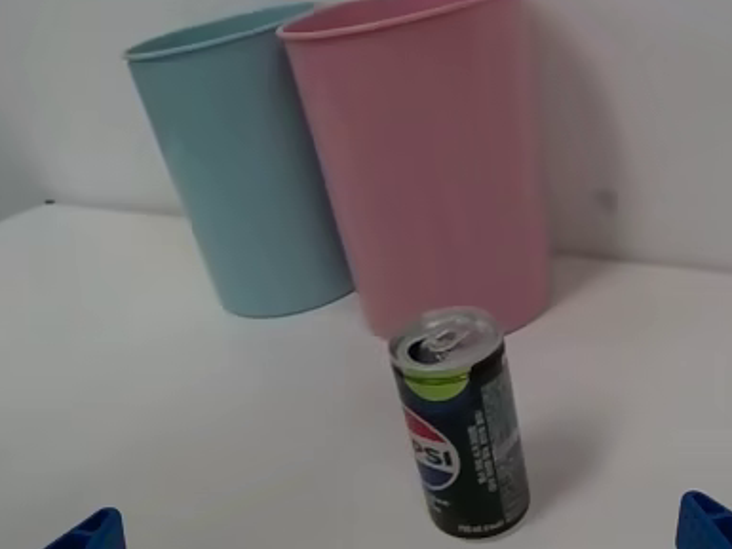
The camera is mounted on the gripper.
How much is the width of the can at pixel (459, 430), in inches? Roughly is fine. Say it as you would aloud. Two inches
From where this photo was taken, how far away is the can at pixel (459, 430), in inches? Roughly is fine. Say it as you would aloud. Thirteen inches
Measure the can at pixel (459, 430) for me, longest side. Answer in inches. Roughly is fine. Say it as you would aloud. Four inches
